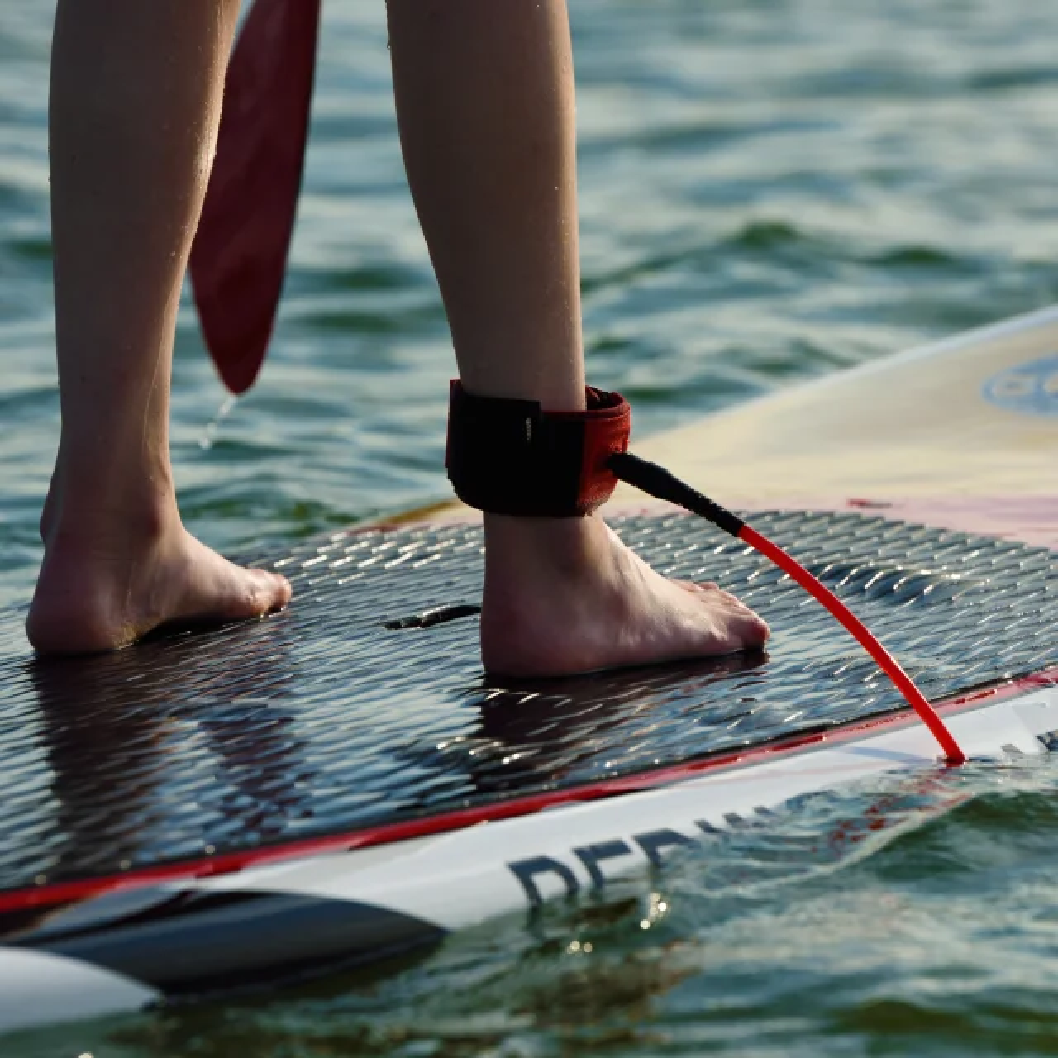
Query: How long is the ankle leash cuff, in m?
Result: Roughly 0.14 meters.
